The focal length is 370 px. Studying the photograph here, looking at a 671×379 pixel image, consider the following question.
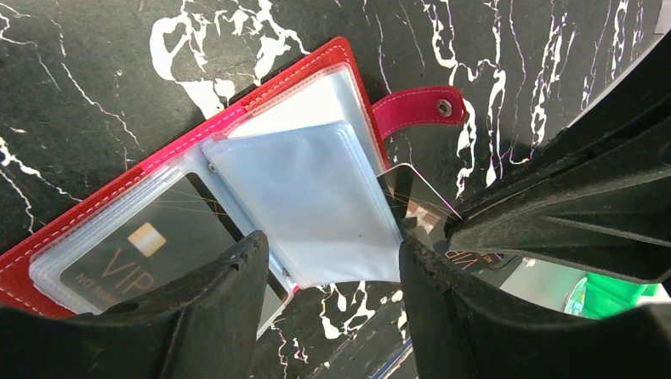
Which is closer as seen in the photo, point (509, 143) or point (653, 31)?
point (509, 143)

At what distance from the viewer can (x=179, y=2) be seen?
0.407ft

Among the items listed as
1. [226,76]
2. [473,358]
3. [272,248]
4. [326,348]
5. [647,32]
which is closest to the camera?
[473,358]

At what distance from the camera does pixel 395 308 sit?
0.915 ft

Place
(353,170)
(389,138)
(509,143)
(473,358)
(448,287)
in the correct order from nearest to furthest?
(473,358) → (448,287) → (353,170) → (389,138) → (509,143)

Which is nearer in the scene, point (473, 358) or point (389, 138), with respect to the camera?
point (473, 358)

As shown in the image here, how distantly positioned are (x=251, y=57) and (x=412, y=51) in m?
0.095

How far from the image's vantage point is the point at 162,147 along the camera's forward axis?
13.6 cm

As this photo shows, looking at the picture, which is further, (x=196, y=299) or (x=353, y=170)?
(x=353, y=170)

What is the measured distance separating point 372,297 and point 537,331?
216 mm

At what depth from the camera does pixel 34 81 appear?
108mm

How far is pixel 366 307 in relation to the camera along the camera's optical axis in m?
0.252

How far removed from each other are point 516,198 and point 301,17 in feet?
0.366

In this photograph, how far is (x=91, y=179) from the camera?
0.125 m

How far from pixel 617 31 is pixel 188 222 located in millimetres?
452

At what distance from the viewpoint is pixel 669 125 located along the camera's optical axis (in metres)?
0.105

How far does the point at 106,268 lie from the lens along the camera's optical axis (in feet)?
0.402

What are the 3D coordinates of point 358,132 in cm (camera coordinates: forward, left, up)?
(17.9, -1.1, 2.7)

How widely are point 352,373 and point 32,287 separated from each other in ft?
0.710

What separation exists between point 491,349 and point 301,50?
0.452 ft

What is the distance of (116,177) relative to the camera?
0.129 m

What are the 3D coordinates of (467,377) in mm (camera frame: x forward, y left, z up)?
(68, -25, -35)

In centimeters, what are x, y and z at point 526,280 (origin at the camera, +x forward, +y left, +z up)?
(44.3, -23.4, -11.2)
